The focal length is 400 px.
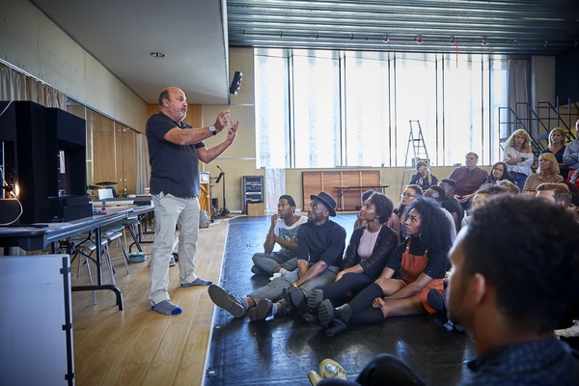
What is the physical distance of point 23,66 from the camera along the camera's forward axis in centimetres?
424

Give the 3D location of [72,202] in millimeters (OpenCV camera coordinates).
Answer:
(-1101, 47, 2025)

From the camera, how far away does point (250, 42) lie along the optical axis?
10320 mm

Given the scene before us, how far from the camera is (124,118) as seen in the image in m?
8.02

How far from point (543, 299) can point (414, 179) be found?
628 centimetres

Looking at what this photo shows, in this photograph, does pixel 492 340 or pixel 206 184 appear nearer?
pixel 492 340

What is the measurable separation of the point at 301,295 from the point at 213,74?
613cm

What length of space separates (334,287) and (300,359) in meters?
0.77

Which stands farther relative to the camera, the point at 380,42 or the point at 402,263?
the point at 380,42

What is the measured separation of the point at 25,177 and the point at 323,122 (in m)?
9.85

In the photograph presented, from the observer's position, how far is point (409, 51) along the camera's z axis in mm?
11219

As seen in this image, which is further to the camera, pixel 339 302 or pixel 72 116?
pixel 339 302

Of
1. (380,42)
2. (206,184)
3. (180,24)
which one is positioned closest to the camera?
(180,24)

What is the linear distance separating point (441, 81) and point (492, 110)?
5.85ft

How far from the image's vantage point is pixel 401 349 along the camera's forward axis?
210cm

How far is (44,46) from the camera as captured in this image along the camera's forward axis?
15.6 ft

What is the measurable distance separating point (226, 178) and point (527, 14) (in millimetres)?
8154

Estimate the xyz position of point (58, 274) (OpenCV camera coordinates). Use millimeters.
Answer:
(-897, 316, 1546)

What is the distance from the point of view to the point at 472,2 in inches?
325

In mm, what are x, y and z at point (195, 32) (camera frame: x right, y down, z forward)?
(-1294, -2210, 5480)

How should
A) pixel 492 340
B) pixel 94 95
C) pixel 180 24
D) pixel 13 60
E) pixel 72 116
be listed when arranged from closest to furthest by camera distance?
pixel 492 340, pixel 72 116, pixel 13 60, pixel 180 24, pixel 94 95

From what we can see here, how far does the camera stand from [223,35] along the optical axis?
18.7ft

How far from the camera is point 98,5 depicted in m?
4.59
